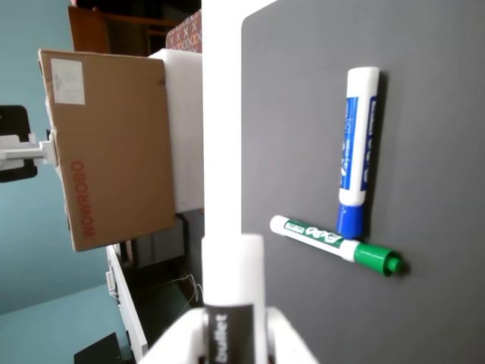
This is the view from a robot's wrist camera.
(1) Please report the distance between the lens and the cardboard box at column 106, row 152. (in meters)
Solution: 0.570 m.
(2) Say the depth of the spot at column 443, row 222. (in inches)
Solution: 6.0 in.
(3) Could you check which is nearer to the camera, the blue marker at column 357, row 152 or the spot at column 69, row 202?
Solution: The blue marker at column 357, row 152.
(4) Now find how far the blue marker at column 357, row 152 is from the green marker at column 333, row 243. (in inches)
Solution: 3.0 in.
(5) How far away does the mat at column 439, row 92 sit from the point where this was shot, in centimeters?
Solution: 14.4 cm.
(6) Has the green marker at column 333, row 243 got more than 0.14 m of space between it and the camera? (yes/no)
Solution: Yes.
